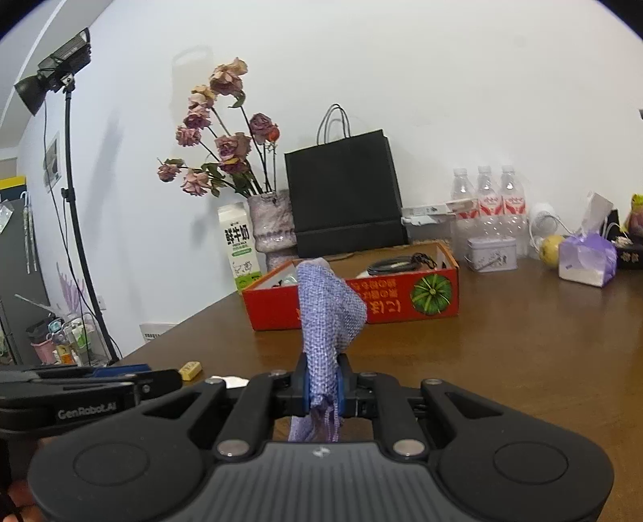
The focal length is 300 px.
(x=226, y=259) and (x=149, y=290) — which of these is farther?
(x=149, y=290)

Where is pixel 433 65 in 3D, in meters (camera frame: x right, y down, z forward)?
(0.279, -0.564, 0.555)

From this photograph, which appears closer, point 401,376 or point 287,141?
point 401,376

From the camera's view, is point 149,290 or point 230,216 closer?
point 230,216

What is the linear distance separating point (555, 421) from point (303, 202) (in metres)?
0.648

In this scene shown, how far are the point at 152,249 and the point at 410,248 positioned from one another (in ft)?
3.294

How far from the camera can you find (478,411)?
6.9cm

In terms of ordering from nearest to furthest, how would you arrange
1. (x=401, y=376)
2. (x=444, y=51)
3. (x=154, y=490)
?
(x=154, y=490) → (x=401, y=376) → (x=444, y=51)

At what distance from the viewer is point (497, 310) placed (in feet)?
1.237

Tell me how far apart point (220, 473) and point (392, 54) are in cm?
85.8

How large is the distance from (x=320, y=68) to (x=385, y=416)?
0.866 meters

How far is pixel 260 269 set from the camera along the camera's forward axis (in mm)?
799

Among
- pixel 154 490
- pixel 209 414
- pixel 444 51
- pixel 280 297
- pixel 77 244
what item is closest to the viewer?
pixel 154 490

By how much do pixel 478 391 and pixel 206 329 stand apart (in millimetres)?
480

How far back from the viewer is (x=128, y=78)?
86.8cm

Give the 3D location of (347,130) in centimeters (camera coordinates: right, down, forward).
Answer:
(6.5, -41.3, 69.4)

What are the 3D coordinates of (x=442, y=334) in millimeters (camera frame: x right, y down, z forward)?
(151, 56, 352)

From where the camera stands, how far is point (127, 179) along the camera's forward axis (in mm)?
1021

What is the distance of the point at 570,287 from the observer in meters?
0.379

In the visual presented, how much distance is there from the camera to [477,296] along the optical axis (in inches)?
17.29

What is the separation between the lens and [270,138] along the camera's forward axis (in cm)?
54.2

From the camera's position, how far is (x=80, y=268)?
1378mm

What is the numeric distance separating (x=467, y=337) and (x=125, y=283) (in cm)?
144.1
